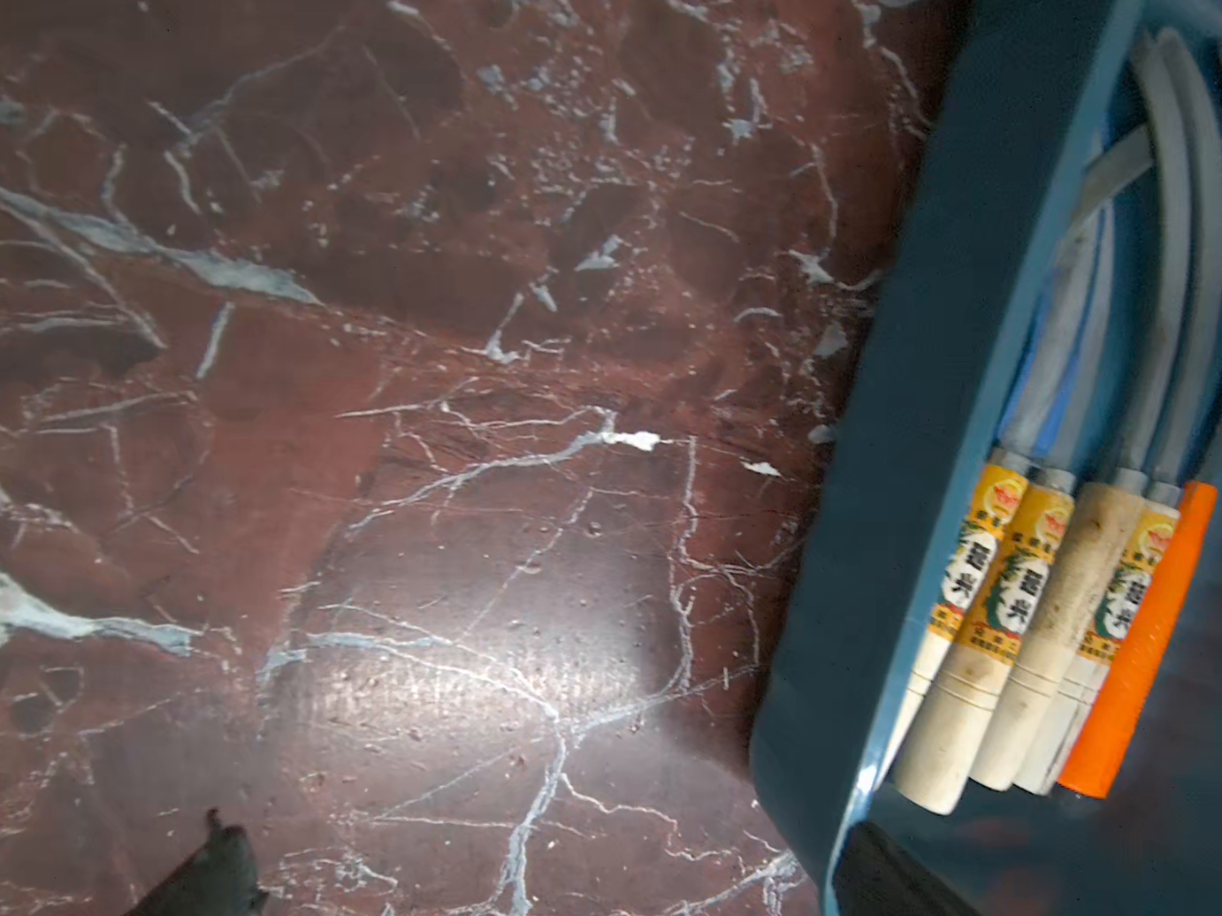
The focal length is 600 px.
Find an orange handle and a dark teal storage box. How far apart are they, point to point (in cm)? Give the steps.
Orange handle: at (1093, 767), depth: about 27.6 cm
Dark teal storage box: at (1128, 888), depth: about 26.3 cm
Difference across the image: about 4.6 cm
Depth difference = 27.6 - 26.3 = 1.3 cm
Straight-line distance = sqrt(difference across the image^2 + depth difference^2) = sqrt(4.6^2 + 1.3^2) = 4.8 cm
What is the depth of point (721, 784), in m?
0.249
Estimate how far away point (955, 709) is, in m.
0.235
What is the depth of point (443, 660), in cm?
20.5
